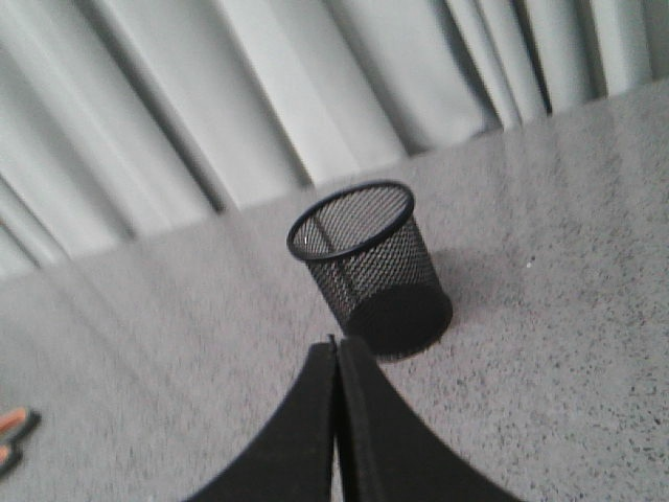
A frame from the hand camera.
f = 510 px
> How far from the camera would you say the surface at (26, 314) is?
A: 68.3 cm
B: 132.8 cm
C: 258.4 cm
A
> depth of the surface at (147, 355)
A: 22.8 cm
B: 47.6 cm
B
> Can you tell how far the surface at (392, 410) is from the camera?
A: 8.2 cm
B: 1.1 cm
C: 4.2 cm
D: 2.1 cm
A
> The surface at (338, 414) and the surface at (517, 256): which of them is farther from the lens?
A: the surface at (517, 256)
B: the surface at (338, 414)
A
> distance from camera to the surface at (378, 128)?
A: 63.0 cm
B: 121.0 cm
A
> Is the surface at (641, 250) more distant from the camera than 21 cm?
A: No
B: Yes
B
